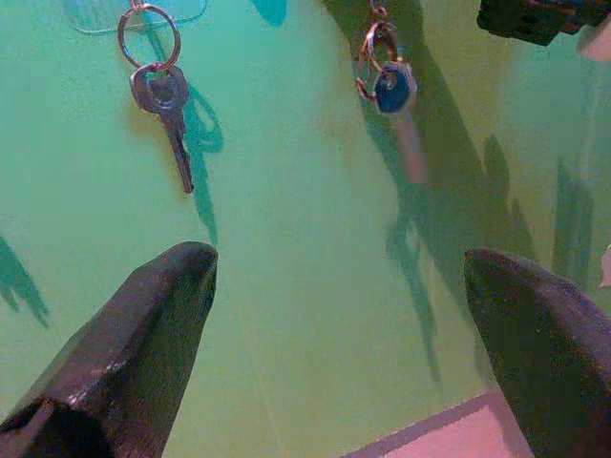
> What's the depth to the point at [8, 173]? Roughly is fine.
0.16 m
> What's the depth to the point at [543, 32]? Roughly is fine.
0.13 m
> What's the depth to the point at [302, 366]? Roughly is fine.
0.24 m
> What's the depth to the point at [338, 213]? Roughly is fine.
0.21 m
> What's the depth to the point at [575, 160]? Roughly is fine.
0.26 m
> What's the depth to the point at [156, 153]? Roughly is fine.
0.17 m
